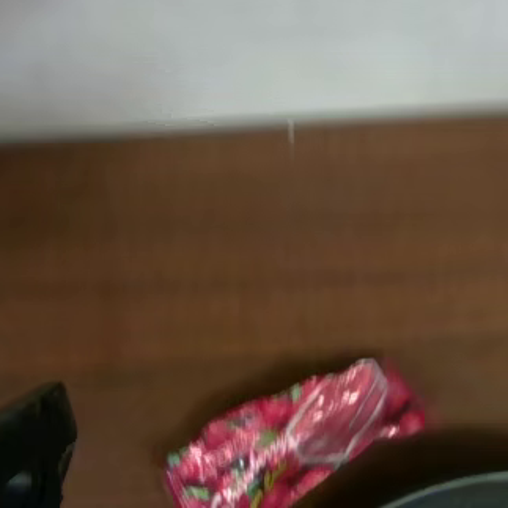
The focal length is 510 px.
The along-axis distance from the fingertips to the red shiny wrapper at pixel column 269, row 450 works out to 12 centimeters.
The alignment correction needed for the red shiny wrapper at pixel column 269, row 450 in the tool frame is 3 centimeters to the left and 16 centimeters down.
